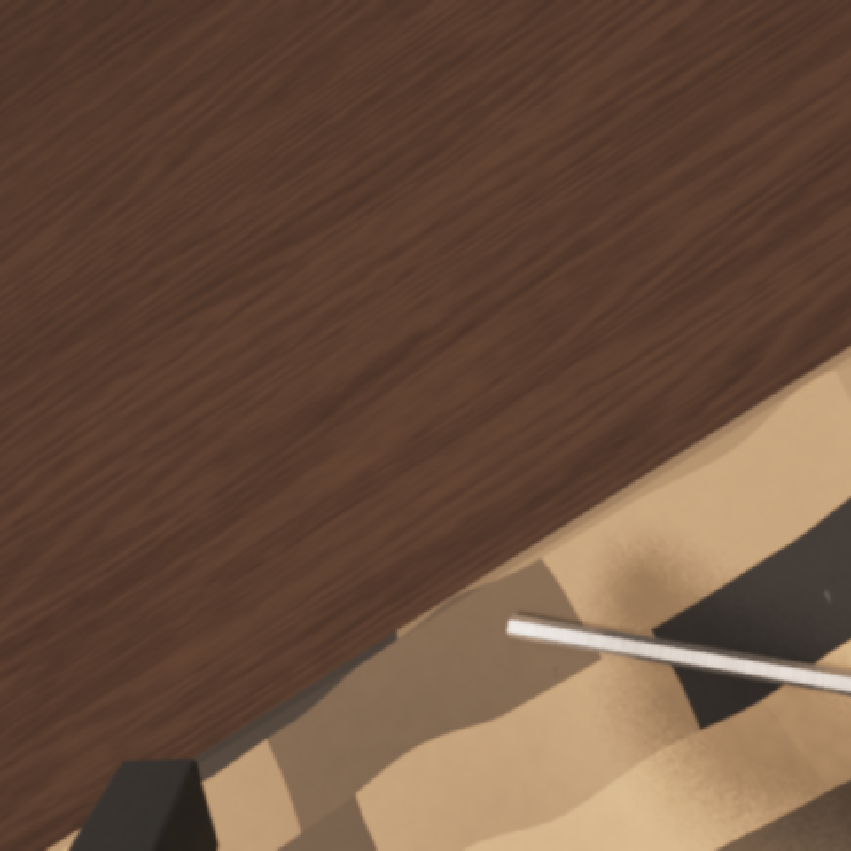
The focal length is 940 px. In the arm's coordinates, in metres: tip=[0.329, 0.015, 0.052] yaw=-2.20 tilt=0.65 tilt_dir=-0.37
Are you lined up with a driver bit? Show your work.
Driver bit: at (743, 665)
Spot straight below the gripper: (653, 697)
Offset right in the image ≈ 0.017 m
Offset up in the image ≈ 0.006 m
Image right, in the arm's axes = (cos(yaw), sin(yaw)) = (cos(-2.20), sin(-2.20)) = (-0.589, -0.808)
Image up, in the arm's axes = (-sin(yaw), cos(yaw)) = (0.808, -0.589)
Move = offset right × image right + offset up × image up = 0.017 × (-0.589, -0.808) + 0.006 × (0.808, -0.589) = (-0.005, -0.017) m
Target = tip + move = (0.329, 0.015) + (-0.005, -0.017) = (0.324, -0.002) m
Distance to move = √((-0.005)² + (-0.017)²) = 0.018 m
Lined up (within 0.02 m)? 0.018 < 0.02, so yes
